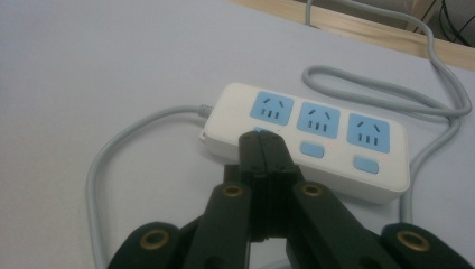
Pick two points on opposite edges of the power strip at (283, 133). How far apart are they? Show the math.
Real size ≈ 16.3 cm
Edge pixels: (211, 114), (408, 168)
Size in the image = √((408 - 211)² + (168 - 114)²) = 204 px
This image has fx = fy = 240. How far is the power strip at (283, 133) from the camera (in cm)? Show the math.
Depth = focal length × real size / size in the image = 240 × 16.3 / 204 = 19.2 cm
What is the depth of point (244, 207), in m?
0.065
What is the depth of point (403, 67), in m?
0.295
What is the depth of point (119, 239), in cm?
18.4
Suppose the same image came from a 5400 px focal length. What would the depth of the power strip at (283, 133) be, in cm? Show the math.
Depth = focal length × real size / size in the image = 5400 × 16.3 / 204 = 431.5 cm
